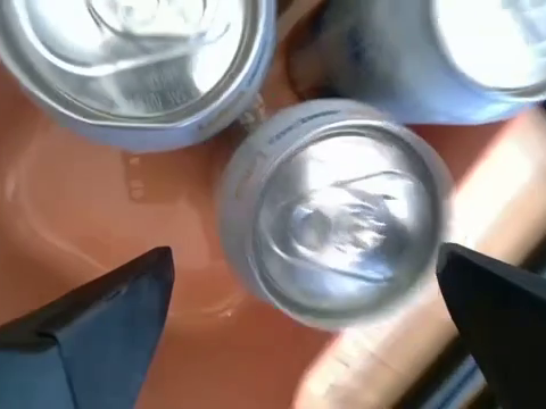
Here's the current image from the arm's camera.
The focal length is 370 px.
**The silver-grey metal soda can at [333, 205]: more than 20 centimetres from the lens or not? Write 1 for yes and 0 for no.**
0

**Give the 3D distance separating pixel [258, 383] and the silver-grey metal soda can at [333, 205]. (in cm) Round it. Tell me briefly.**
Around 11 centimetres.

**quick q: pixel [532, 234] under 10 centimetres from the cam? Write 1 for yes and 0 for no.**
0

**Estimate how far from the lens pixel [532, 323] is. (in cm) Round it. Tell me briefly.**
About 7 centimetres from the camera.

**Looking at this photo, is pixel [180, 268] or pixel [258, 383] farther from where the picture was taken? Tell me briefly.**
pixel [180, 268]

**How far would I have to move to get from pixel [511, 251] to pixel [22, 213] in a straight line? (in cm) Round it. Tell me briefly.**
My estimate is 31 centimetres.

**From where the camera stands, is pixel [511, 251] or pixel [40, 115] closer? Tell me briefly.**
The nearer one is pixel [40, 115].

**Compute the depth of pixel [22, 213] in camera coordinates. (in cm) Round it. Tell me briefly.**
That's 19 centimetres.

